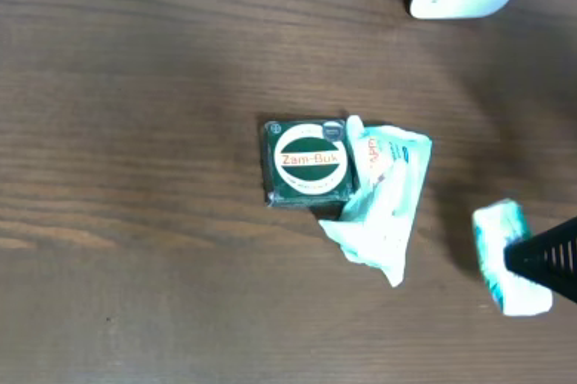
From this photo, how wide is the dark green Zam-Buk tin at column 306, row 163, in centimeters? 6.5 centimeters
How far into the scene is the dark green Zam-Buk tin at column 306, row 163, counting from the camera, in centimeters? 36.1 centimeters
